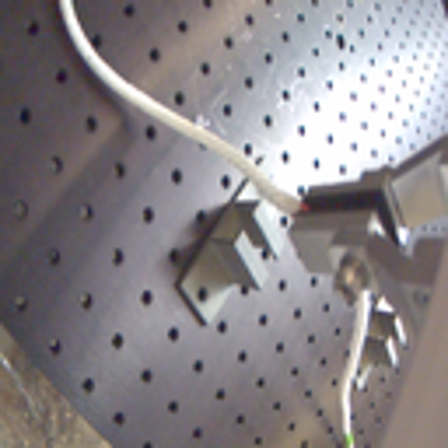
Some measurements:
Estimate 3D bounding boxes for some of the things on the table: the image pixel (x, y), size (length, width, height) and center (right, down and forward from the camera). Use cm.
gray metal bracket: [232, 253]; [7.7, 3.7, 3.0]; [1.1, 1.3, 22.3] cm

